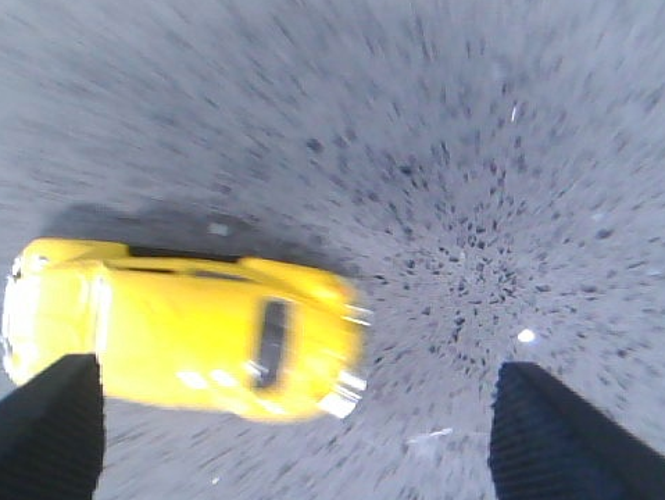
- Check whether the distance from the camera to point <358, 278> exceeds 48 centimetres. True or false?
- False.
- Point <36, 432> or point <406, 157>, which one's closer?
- Point <36, 432>.
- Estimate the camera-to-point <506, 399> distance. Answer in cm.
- 11 centimetres.
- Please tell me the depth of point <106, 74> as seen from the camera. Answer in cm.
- 22 centimetres.
